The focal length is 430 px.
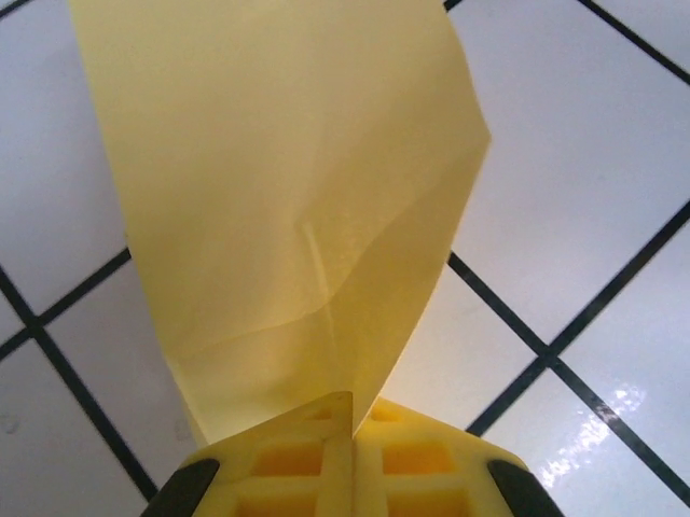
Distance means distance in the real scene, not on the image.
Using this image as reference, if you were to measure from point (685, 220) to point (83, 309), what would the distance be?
6.93 inches

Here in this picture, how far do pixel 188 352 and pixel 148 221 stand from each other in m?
0.040

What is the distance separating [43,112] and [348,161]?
100 mm

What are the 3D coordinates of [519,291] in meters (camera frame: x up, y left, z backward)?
(-0.009, -0.049, -0.119)

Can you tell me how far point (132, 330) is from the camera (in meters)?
0.117

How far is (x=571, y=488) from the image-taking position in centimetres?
10.6

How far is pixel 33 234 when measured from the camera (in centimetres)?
12.5

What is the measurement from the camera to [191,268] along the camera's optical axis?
0.385 feet

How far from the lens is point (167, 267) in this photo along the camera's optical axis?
4.66 inches

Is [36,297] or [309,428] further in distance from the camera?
[36,297]

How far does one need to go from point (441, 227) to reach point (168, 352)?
0.274ft

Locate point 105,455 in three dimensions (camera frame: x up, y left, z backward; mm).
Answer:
(-50, 62, -109)

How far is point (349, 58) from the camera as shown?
0.134 m

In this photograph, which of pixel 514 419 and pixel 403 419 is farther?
pixel 514 419

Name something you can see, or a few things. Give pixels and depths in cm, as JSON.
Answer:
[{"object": "sheet", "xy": [292, 194], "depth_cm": 12.3}]

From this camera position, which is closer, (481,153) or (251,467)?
(251,467)

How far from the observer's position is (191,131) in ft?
0.413

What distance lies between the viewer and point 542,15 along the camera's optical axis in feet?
0.472
